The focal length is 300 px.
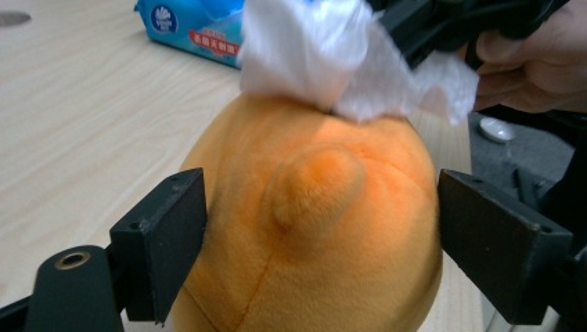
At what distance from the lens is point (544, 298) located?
63mm

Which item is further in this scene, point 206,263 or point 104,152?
point 104,152

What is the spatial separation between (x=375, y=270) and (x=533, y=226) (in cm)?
3.7

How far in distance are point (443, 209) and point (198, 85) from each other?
0.868 feet

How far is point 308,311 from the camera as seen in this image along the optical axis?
7.1 centimetres

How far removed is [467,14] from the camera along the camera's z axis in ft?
0.32

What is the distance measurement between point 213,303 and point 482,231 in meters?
0.07

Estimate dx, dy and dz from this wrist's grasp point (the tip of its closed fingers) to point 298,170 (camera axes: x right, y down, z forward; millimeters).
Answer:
(-8, -6, -31)

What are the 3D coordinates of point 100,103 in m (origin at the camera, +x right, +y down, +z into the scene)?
(-0.166, -0.054, 0.256)

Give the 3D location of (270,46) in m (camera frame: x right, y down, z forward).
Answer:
(-0.006, -0.032, 0.081)

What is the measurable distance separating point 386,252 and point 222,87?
25.7cm

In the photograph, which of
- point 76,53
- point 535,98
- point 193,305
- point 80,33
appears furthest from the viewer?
point 80,33

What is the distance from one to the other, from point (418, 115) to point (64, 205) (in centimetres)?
30.8

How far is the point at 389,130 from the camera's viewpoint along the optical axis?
9.7 cm

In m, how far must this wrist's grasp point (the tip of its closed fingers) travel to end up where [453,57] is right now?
0.07

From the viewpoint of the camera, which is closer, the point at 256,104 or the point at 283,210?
the point at 283,210

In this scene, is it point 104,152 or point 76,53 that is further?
point 76,53

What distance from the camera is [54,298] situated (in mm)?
50

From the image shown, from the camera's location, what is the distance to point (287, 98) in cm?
10.1

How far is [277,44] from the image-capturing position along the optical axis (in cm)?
8.0

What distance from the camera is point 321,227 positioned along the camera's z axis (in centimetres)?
8.0

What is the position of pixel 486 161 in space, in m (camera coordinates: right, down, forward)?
(0.808, -0.022, 1.250)

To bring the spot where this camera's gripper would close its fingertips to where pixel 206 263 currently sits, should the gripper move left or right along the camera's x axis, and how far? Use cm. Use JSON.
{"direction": "left", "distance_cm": 3.4}

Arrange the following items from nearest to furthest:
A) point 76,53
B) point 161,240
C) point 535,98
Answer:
point 161,240 < point 535,98 < point 76,53

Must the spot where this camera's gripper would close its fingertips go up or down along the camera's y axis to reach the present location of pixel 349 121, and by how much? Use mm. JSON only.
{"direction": "up", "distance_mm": 22}

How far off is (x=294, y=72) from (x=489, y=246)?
0.07 m

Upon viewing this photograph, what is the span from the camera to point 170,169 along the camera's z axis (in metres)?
0.21
